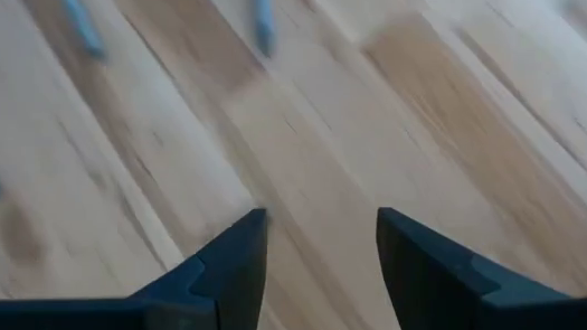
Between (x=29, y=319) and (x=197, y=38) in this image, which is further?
(x=197, y=38)

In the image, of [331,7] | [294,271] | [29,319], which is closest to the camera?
[29,319]

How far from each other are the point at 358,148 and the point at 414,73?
48 mm

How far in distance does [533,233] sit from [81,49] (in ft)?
0.82

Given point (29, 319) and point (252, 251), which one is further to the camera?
point (252, 251)

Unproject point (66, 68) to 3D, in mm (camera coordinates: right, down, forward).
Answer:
(-126, -53, 198)

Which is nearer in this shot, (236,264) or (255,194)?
(236,264)

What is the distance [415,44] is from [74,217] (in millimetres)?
195

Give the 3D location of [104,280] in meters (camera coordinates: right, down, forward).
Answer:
(-0.092, 0.056, 0.176)

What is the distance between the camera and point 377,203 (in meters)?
0.17

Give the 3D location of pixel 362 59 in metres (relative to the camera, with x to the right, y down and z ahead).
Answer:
(0.036, -0.054, 0.186)

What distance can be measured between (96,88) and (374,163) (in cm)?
15.3

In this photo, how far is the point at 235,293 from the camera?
6.8cm

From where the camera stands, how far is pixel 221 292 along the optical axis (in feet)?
0.20

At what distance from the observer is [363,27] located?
189 mm

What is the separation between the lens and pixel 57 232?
18.2 cm

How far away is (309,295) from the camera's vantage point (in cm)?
16.7

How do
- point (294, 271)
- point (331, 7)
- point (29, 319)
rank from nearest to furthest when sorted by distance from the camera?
point (29, 319) < point (294, 271) < point (331, 7)

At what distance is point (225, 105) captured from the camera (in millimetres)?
187

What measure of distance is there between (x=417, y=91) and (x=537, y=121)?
0.191 ft

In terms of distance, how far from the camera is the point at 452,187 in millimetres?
171

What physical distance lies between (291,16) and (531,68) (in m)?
0.12

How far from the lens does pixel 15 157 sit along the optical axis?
191 millimetres
